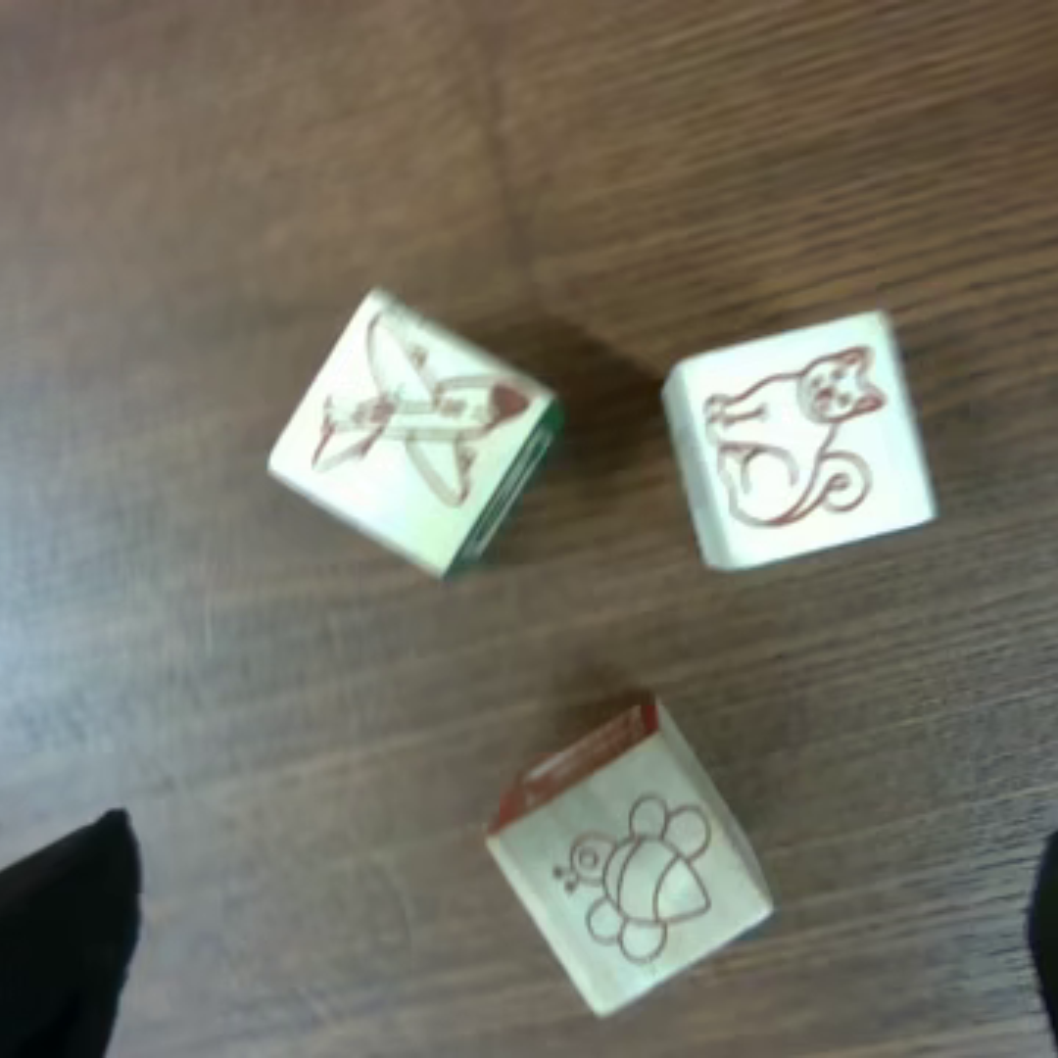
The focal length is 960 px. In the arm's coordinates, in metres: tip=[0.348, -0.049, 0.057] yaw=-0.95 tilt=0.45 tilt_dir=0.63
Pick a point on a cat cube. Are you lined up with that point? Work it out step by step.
Cat cube: pixel (786, 407)
Going straight down, the gripper lands at: (585, 784)
Error right in the image ≈ 0.028 m
Error up in the image ≈ 0.053 m
Image right, in the arm's axes = (cos(yaw), sin(yaw)) = (cos(-0.95), sin(-0.95)) = (0.582, -0.813)
Image up, in the arm's axes = (-sin(yaw), cos(yaw)) = (0.813, 0.582)
Move = error right × image right + error up × image up = 0.028 × (0.582, -0.813) + 0.053 × (0.813, 0.582) = (0.059, 0.008) m
Goal = tip + move = (0.348, -0.049) + (0.059, 0.008) = (0.407, -0.041) m
Distance to move = √(0.059² + 0.008²) = 0.060 m
Lined up (within 0.02 m)? 0.060 ≥ 0.02, so no
